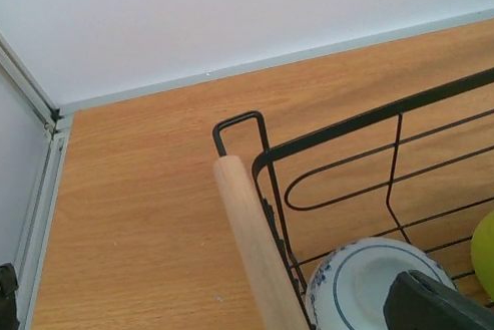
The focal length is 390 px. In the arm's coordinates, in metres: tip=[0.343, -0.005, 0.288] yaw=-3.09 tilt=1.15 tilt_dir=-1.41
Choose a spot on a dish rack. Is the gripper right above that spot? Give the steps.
Dish rack: at (264, 223)
Spot straight below the gripper: below the picture
Gap right in the picture ≈ 0.011 m
Gap up in the picture ≈ 0.064 m
Picture right, in the arm's axes = (cos(yaw), sin(yaw)) = (cos(-3.09), sin(-3.09)) = (-0.999, -0.052)
Picture up, in the arm's axes = (-sin(yaw), cos(yaw)) = (0.052, -0.999)
Move = gap right × picture right + gap up × picture up = 0.011 × (-0.999, -0.052) + 0.064 × (0.052, -0.999) = (-0.008, -0.065) m
Goal = tip + move = (0.343, -0.005) + (-0.008, -0.065) = (0.335, -0.070) m
Length of the move = √((-0.008)² + (-0.065)²) = 0.065 m
Lined up (within 0.02 m)? 0.065 ≥ 0.02, so no
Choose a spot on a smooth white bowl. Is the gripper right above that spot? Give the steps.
Smooth white bowl: at (348, 288)
Spot straight below the gripper: below the picture
Gap right in the picture ≈ 0.060 m
Gap up in the picture ≈ 0.072 m
Picture right, in the arm's axes = (cos(yaw), sin(yaw)) = (cos(-3.09), sin(-3.09)) = (-0.999, -0.052)
Picture up, in the arm's axes = (-sin(yaw), cos(yaw)) = (0.052, -0.999)
Move = gap right × picture right + gap up × picture up = 0.060 × (-0.999, -0.052) + 0.072 × (0.052, -0.999) = (-0.056, -0.075) m
Goal = tip + move = (0.343, -0.005) + (-0.056, -0.075) = (0.287, -0.080) m
Length of the move = √((-0.056)² + (-0.075)²) = 0.094 m
Lined up (within 0.02 m)? 0.094 ≥ 0.02, so no
